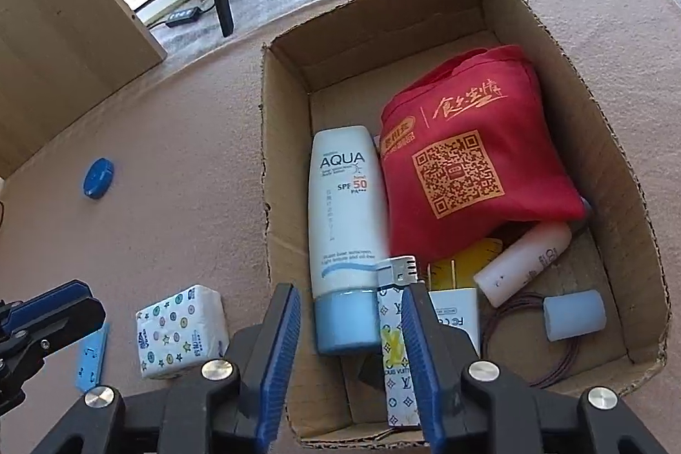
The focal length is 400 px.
If this photo were printed on thin paper and viewed through the back against a light, would the white tissue pack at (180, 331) appear to the left or right of the white cylinder at (574, 314)?
Right

Which one, the white tissue pack or the white cylinder at (574, 314), is not the rightmost of the two?
The white tissue pack

After flipping this image so left swaps with right, is the red cloth bag at (467, 154) on the right or left?
Left

If the two objects were actually the same size, which would look smaller in the image, the white cylinder at (574, 314) or the white tissue pack?
The white tissue pack

If the ratio of the length of the red cloth bag at (467, 154) to the length of the white cylinder at (574, 314) were reported as greater than 1, would that be an error?
No

